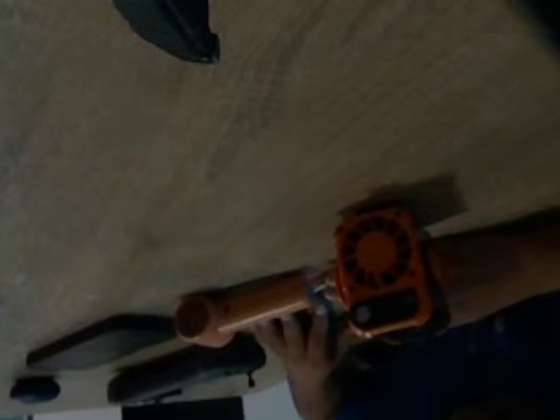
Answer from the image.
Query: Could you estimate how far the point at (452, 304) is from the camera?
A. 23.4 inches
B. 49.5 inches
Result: A
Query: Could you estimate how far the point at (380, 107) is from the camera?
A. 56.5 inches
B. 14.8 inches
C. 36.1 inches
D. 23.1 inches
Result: B
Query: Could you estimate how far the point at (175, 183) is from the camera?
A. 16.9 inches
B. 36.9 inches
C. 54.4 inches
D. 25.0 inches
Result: A
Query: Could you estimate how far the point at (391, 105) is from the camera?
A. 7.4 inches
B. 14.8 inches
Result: B
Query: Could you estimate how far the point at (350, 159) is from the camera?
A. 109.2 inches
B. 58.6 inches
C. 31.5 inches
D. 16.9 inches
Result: D
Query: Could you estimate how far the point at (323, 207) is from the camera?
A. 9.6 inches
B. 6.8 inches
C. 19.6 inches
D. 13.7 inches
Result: C
